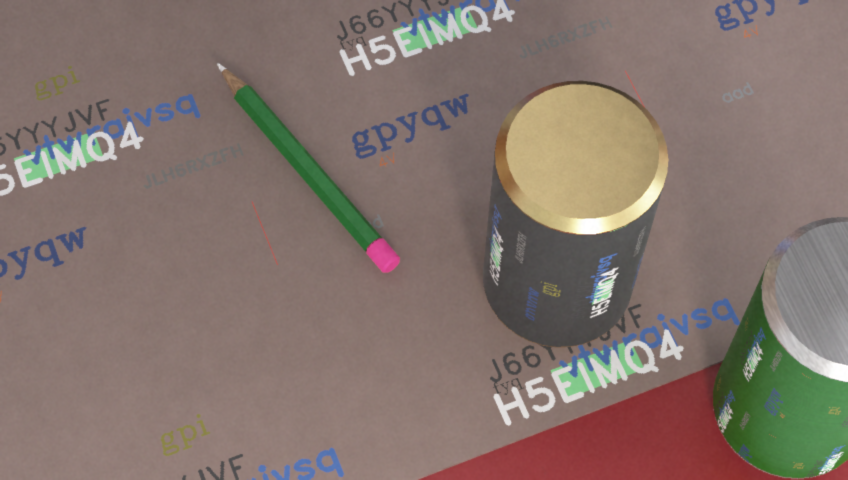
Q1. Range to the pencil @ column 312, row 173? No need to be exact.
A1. It's about 78 cm away.

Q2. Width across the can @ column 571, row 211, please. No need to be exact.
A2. About 6 cm.

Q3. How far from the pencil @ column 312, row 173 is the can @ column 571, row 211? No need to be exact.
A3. Roughly 17 cm.

